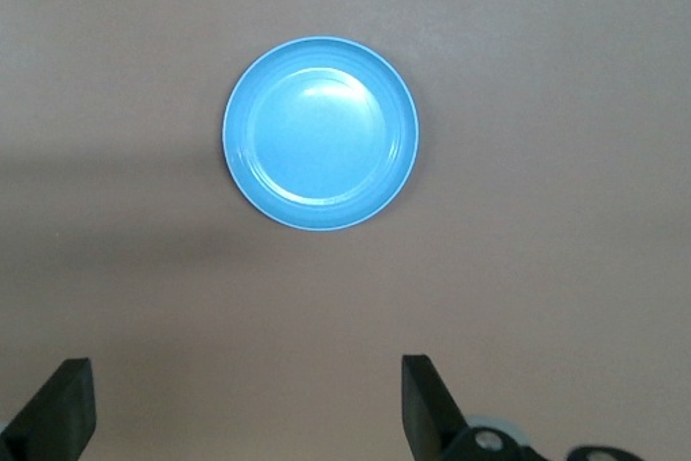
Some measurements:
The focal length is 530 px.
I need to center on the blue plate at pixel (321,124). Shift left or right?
right

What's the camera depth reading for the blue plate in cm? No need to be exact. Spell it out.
fifty-five centimetres

